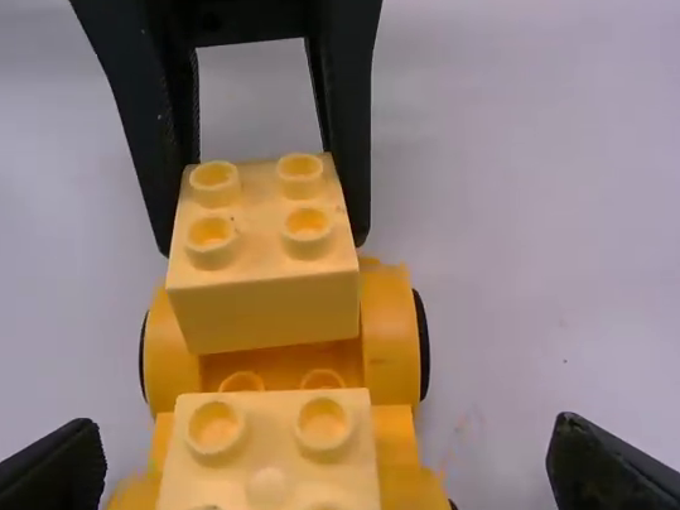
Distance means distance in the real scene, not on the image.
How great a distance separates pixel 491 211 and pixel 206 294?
0.116 m

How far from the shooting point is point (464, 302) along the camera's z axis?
143 mm

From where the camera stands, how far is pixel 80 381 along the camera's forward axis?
0.126 m

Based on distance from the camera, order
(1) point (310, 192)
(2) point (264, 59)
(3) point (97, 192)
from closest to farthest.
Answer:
(1) point (310, 192) < (3) point (97, 192) < (2) point (264, 59)

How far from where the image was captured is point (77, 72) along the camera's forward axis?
0.246m

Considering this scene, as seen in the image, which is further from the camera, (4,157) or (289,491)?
(4,157)

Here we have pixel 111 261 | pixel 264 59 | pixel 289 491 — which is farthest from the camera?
pixel 264 59

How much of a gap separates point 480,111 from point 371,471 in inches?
7.10

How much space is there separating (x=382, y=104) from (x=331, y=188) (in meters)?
0.135

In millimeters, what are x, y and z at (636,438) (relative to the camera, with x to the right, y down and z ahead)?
(68, 42, 115)

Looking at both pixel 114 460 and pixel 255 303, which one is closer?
pixel 255 303

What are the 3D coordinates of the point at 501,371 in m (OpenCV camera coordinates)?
(0.041, 0.030, 0.128)

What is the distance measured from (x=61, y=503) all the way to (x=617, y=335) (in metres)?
0.135

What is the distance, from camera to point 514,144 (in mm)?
197

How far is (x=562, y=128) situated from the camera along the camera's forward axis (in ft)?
0.674

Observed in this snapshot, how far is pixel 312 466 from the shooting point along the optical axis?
0.233 feet

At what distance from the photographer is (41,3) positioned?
315 millimetres

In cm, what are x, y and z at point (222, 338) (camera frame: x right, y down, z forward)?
(-2.2, 1.6, 9.2)

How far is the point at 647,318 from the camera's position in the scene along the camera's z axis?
139 millimetres

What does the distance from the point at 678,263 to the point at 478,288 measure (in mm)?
63

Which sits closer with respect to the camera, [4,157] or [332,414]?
[332,414]

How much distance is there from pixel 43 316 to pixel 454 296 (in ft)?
0.394

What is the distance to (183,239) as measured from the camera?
0.282 feet
